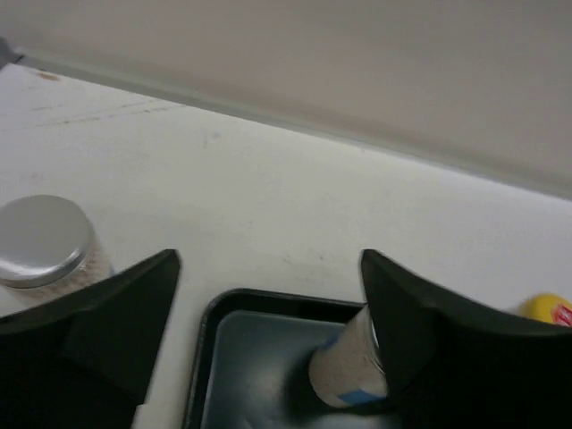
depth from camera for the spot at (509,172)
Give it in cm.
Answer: 56 centimeters
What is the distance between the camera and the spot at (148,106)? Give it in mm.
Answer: 482 millimeters
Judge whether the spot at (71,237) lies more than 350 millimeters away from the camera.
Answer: no
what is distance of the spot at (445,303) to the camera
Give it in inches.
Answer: 3 inches
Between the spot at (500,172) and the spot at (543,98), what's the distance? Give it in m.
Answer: 0.14 meters
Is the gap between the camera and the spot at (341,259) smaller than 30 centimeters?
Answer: no
